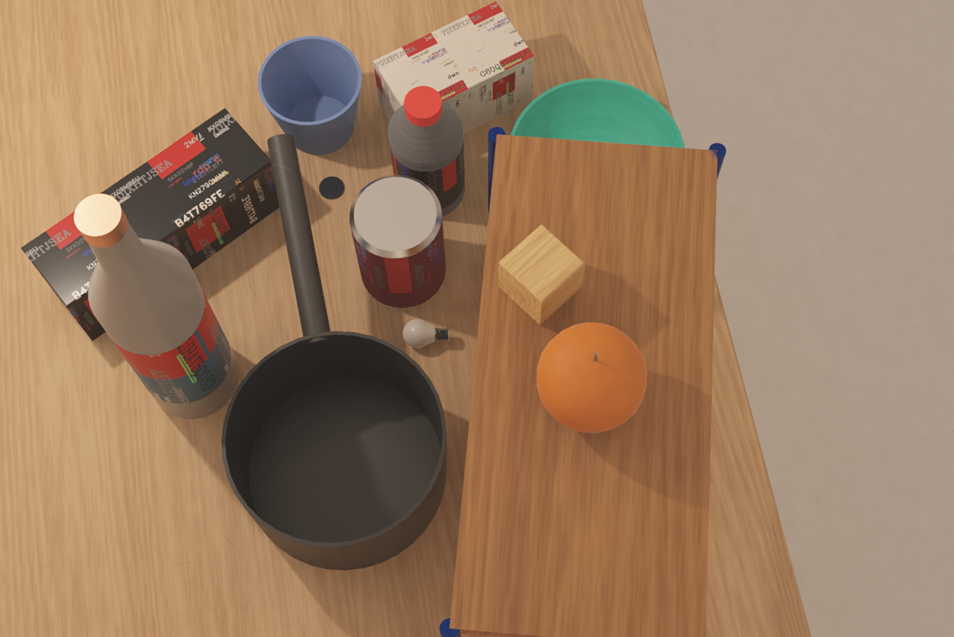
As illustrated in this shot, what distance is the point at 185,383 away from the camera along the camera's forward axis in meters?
1.043

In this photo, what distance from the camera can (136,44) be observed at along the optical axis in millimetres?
1259

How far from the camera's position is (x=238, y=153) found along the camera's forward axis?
3.692ft

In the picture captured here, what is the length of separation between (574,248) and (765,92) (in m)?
1.148

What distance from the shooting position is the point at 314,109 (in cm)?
122.6

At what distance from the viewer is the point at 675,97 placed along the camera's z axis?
1.984 m

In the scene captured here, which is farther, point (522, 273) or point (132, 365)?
point (132, 365)

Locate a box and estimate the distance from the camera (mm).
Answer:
[462, 68], 1161 mm

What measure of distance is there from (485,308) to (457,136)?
0.759 ft

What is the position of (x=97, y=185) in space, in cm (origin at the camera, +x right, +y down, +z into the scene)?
(-34.1, -11.9, 120.3)

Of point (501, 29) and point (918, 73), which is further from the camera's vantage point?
point (918, 73)

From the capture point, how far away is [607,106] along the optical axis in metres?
1.202

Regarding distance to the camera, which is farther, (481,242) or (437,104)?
(481,242)

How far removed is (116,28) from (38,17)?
77mm

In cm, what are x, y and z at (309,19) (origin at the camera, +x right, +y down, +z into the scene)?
(-15.8, -28.2, 126.8)

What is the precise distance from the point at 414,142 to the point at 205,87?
0.264 m

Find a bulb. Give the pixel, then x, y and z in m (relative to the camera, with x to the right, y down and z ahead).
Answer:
(422, 333), at (-0.045, 0.013, 1.120)

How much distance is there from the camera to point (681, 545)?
33.61 inches

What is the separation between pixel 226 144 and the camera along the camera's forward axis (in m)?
1.129
